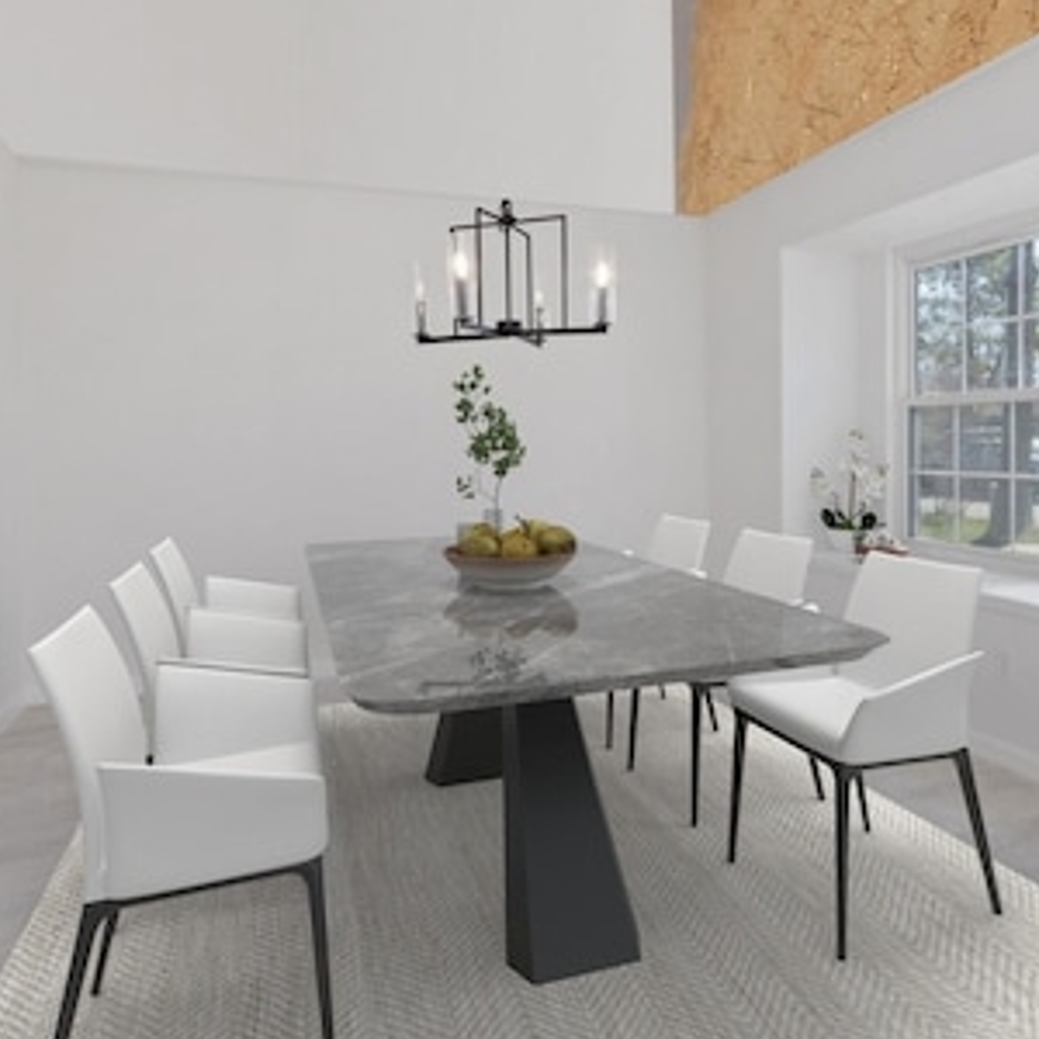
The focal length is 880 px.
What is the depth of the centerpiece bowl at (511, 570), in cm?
260.5
